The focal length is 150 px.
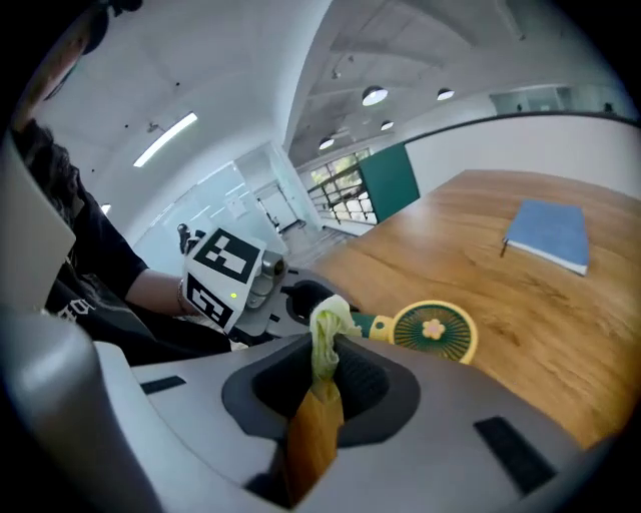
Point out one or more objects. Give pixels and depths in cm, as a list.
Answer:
- pale yellow-green soft cloth (326,336): 10.6 cm

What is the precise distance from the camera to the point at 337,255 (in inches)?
15.35

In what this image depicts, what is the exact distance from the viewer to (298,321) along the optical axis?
0.504 ft

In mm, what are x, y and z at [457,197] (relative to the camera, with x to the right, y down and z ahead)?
(397, -184, 344)

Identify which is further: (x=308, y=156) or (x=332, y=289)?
(x=308, y=156)

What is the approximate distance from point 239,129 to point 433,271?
4.159 meters

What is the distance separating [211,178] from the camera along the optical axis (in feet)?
8.680

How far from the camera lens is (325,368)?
9.0cm

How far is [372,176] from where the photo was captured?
1.286 metres

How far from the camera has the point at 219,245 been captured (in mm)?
127

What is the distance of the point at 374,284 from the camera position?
248 millimetres

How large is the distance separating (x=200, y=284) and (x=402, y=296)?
237 mm

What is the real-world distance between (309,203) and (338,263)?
345.6 cm

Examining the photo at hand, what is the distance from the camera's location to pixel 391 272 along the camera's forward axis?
0.251 m

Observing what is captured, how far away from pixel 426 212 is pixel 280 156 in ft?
12.025

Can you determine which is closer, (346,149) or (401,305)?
(401,305)

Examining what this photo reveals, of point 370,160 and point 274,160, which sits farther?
point 274,160

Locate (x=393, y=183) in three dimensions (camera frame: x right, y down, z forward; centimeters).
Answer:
(56.6, -61.8, 109.1)
